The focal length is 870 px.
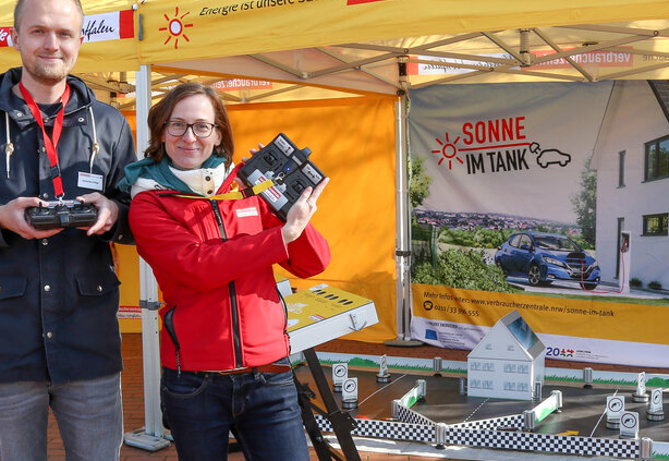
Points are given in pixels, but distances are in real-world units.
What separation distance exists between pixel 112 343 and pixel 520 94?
6008 mm

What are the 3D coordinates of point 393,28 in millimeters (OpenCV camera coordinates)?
(317, -1053, 4614)

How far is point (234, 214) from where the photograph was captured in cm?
287

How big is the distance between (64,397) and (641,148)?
6.06 metres

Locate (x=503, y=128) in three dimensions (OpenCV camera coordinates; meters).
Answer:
(1.63, -0.98, 8.29)

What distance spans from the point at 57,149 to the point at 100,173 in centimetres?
15

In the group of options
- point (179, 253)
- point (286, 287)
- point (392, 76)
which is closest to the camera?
point (179, 253)

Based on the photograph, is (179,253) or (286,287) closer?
(179,253)

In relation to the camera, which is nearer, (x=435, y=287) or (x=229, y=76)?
(x=229, y=76)

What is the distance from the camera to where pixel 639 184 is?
25.1 ft

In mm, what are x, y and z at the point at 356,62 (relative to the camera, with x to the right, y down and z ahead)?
(195, -1386, 7317)

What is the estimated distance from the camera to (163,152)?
2916 mm

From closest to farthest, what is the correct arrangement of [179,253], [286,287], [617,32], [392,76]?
[179,253] → [286,287] → [617,32] → [392,76]

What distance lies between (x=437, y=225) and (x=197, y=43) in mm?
3934

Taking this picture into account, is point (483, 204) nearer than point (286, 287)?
No

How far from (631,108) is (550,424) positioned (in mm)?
3353

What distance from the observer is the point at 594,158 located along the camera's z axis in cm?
785

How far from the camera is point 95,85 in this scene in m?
9.47

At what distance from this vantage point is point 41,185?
291 cm

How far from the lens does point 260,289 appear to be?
9.22 feet

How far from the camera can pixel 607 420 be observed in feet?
18.5

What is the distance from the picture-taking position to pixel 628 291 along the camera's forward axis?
767cm

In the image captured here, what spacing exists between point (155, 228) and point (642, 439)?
3578 millimetres
